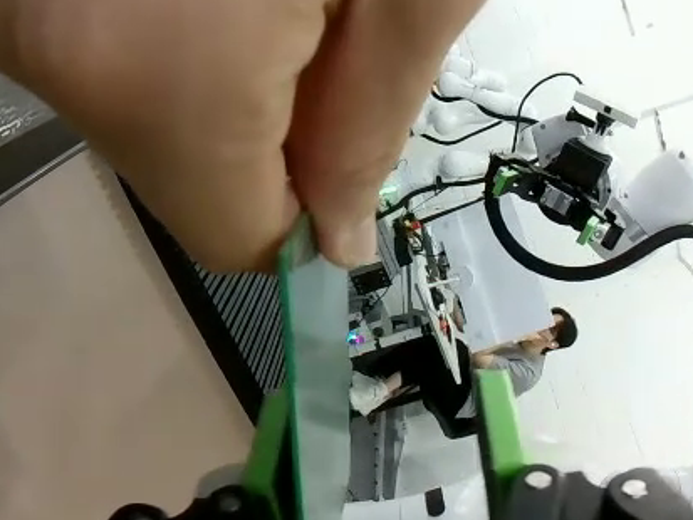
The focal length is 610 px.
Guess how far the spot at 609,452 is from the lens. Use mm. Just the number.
3341

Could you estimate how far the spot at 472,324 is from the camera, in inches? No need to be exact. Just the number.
98

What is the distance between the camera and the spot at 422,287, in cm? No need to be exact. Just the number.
251

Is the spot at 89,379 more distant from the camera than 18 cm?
yes

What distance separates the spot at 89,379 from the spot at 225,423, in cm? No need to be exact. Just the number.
16

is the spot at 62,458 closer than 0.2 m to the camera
no

